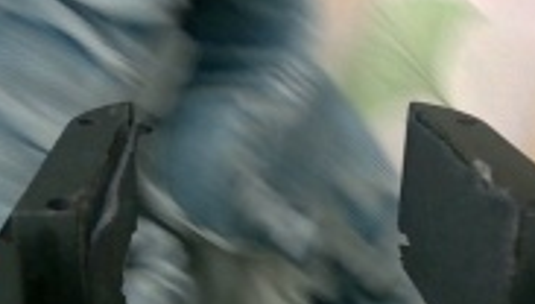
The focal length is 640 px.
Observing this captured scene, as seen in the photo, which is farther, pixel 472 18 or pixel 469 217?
pixel 472 18

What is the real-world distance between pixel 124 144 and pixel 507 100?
0.123 metres

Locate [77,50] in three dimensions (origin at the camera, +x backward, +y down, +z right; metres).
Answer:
(-0.123, -0.020, -0.038)

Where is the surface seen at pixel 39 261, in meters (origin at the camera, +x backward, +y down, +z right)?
(-0.069, 0.012, -0.025)

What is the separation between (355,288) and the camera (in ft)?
0.494

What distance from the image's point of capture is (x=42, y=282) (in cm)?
6.9

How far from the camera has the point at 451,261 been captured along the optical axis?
0.090 m

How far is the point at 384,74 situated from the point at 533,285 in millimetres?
117

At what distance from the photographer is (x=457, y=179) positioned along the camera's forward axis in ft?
0.289

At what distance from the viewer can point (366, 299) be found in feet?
0.498

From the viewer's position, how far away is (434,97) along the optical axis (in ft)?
0.594

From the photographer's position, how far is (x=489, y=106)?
178mm

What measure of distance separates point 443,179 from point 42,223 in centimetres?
5.5

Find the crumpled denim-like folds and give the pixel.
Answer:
[39,50]

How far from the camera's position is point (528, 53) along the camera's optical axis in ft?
0.594
